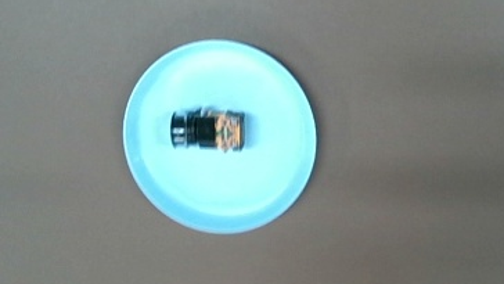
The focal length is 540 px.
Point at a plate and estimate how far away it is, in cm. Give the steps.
Pixel: (151, 184)
Edge pixels: (122, 137), (316, 137)
Size in the image = 316 − 122 = 194 px
Real size ≈ 18.6 cm
Depth = focal length × real size ÷ size in the image = 540 × 18.6 ÷ 194 = 51.8 cm
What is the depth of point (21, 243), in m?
0.574
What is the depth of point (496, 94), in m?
0.501
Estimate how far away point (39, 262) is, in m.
0.579
